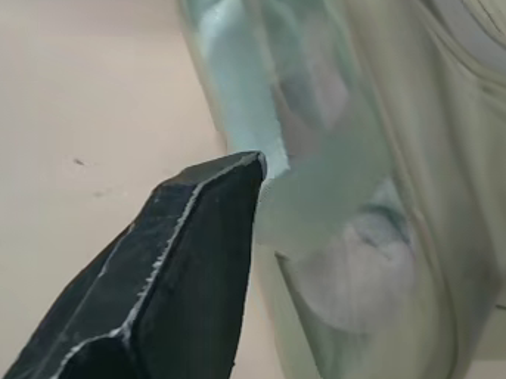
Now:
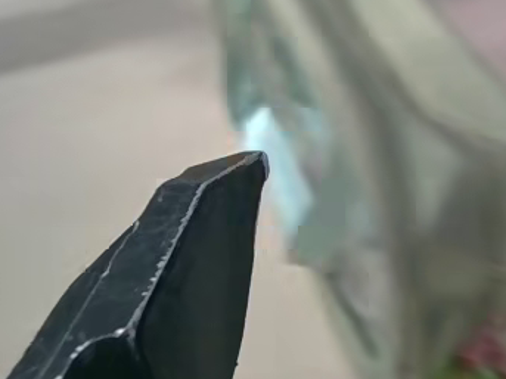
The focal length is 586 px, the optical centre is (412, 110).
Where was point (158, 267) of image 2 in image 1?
on the gripper
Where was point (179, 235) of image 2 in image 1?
on the gripper
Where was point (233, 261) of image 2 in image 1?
on the gripper
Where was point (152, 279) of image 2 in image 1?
on the gripper
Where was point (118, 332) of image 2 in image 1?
on the gripper
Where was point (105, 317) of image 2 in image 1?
on the gripper
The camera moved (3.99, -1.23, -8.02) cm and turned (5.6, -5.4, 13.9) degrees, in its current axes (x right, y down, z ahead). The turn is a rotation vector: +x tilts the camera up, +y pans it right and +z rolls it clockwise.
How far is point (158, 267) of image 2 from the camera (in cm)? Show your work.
Match in image 1: it moves with the camera, so can't triangulate
Depth by eye ≈ 6.4 cm
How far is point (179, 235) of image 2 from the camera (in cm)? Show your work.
Match in image 1: it moves with the camera, so can't triangulate
Depth by eye ≈ 6.8 cm
